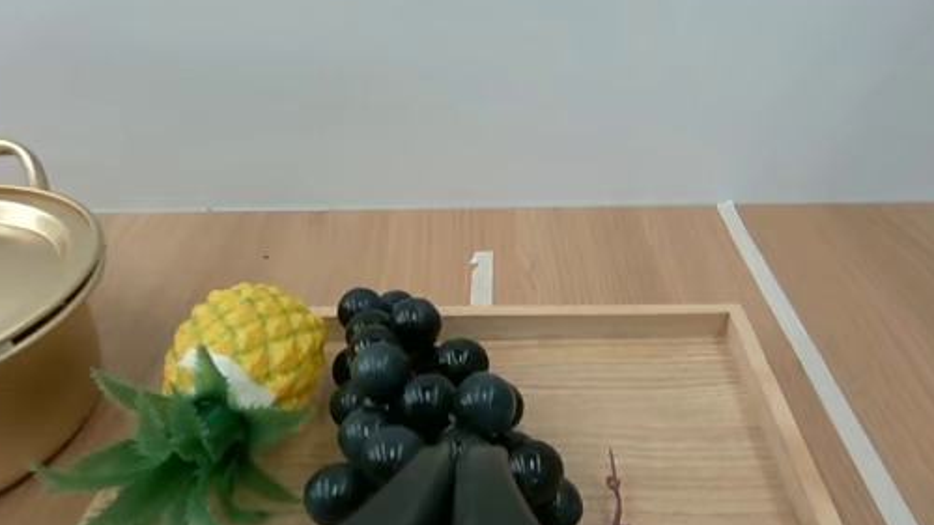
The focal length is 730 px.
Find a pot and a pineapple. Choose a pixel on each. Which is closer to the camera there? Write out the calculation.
Pot: at (21, 247), depth: about 31.0 cm
Pineapple: at (262, 335), depth: about 27.0 cm
Depths: 27.0 < 31.0
Closer: pineapple
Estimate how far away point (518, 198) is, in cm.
48.6
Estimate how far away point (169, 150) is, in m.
0.457
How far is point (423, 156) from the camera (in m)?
0.467
